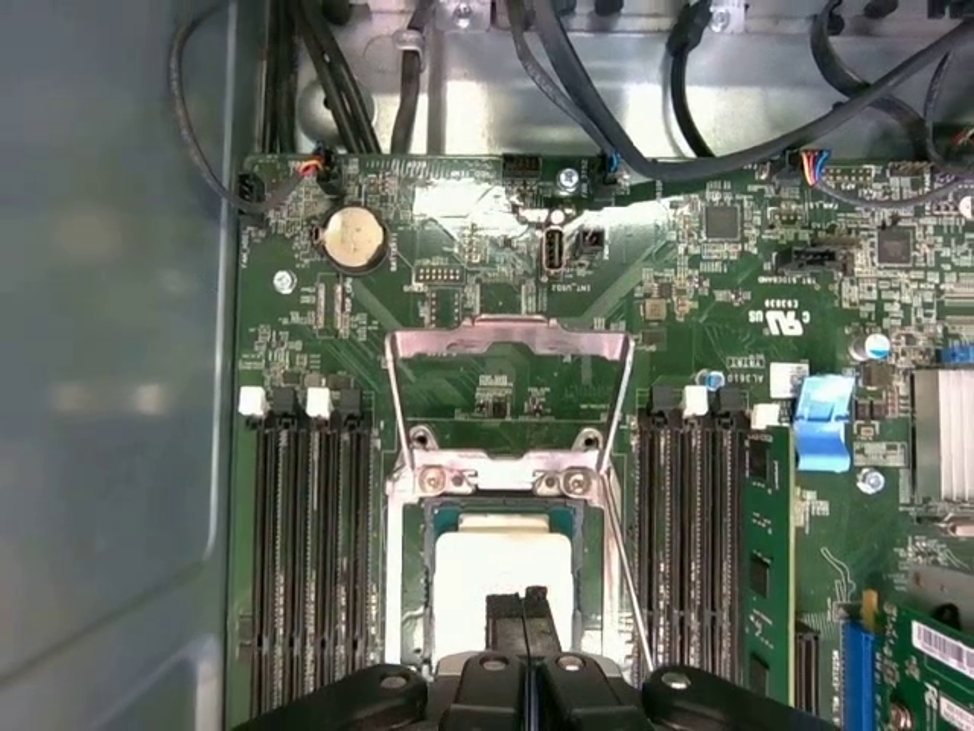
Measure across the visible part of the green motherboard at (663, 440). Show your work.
True span ≈ 22.5 cm
Edge pixels: (234, 439), (916, 442)
Span in the image = sqrt((916 - 234)^2 + (442 - 439)^2) = 682 px
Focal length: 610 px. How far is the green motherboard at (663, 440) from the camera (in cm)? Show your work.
Distance from the camera = focal length * true span / span in the image = 610 * 22.5 / 682 = 20.1 cm
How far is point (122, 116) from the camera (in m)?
0.142
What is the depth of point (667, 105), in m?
0.217
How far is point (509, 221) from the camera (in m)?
0.202
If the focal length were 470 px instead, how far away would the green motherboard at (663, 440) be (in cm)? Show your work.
Distance from the camera = focal length * true span / span in the image = 470 * 22.5 / 682 = 15.5 cm
